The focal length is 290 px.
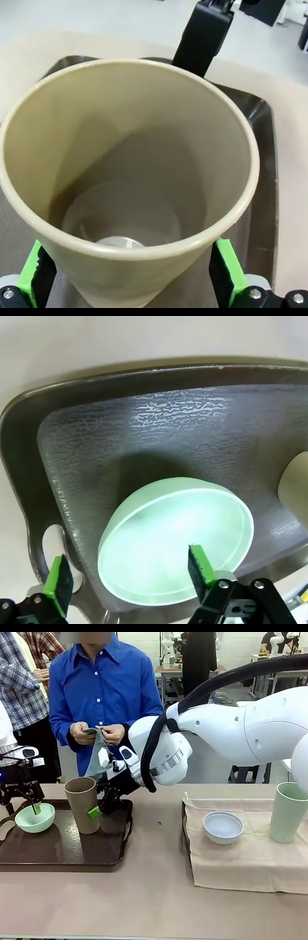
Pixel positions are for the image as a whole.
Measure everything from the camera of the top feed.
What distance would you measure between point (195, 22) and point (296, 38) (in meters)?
3.250

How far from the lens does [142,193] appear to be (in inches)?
6.61

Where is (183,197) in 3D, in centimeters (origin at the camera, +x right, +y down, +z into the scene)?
(1.6, 2.3, 15.3)

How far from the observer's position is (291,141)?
353 mm

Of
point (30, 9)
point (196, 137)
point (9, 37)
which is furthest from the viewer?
point (30, 9)

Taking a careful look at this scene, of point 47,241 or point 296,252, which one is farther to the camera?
point 296,252

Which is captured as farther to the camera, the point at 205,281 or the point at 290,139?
the point at 290,139

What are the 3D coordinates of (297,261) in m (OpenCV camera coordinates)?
(0.140, 0.102, 0.243)

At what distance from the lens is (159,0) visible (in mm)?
2974

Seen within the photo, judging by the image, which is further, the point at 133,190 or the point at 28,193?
the point at 133,190

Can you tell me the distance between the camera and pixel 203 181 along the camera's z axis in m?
0.134

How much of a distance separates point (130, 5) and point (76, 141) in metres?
3.071

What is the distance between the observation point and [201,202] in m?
0.138

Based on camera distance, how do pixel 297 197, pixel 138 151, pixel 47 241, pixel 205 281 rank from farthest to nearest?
pixel 297 197 > pixel 205 281 > pixel 138 151 > pixel 47 241

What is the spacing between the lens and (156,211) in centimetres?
16.9

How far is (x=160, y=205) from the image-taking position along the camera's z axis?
6.59 inches

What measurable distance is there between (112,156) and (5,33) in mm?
2681

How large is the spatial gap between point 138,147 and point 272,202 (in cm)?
16.4

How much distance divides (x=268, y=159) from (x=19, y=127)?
0.262 metres

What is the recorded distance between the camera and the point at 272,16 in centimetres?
21.0

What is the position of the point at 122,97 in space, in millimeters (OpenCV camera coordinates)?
(-15, -26, 132)

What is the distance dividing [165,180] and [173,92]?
2.05 inches

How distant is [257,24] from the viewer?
2848 mm
